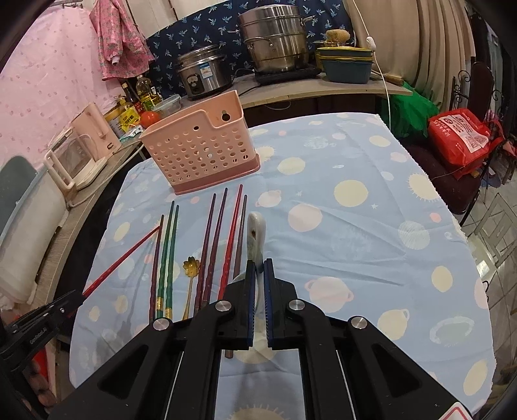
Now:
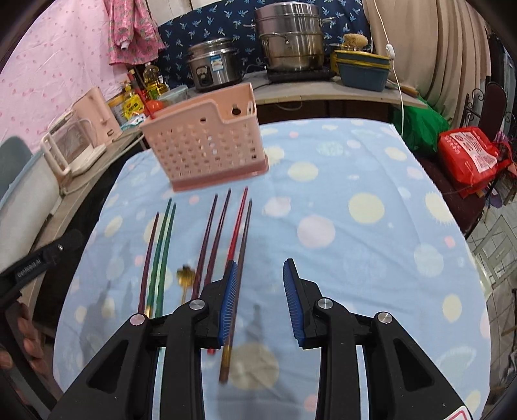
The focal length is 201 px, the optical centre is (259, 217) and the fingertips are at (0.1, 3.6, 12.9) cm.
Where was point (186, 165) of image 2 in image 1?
[185, 170]
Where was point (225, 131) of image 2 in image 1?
[217, 136]
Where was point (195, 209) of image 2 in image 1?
[196, 208]
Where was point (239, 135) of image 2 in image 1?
[230, 139]
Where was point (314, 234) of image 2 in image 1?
[303, 220]
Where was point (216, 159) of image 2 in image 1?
[211, 162]
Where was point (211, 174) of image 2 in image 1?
[208, 176]
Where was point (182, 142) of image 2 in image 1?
[179, 150]
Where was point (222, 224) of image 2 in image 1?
[221, 219]
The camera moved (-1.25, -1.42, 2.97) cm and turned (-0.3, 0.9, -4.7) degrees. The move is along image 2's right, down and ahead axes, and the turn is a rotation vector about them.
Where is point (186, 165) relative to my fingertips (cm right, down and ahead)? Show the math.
Same point in image 1: (185, 170)
Lens distortion: small
Corrected for the turn = (185, 170) rotated by (0.3, -0.9, 4.7) degrees = (185, 163)
Parallax in y = 163 - 165 = -2 px, too small to triangulate
Depth ≈ 31.6 cm
Right of the camera ≈ -12.4 cm
Down from the camera ≈ -8.7 cm
Offset = (right, down, depth) - fingertips = (-12.4, -8.7, 31.6) - (0.1, 3.6, 12.9) = (-12.5, -12.3, 18.7) cm
Is that point where the fingertips would close? no
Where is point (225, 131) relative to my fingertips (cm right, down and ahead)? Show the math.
Same point in image 1: (217, 136)
Lens distortion: small
Corrected for the turn = (217, 136) rotated by (0.3, -0.9, 4.7) degrees = (220, 131)
Parallax in x = 220 - 225 = -5 px, too small to triangulate
Depth ≈ 27.3 cm
Right of the camera ≈ -5.1 cm
Down from the camera ≈ -12.5 cm
Offset = (right, down, depth) - fingertips = (-5.1, -12.5, 27.3) - (0.1, 3.6, 12.9) = (-5.2, -16.1, 14.4) cm
Is that point where the fingertips would close? no
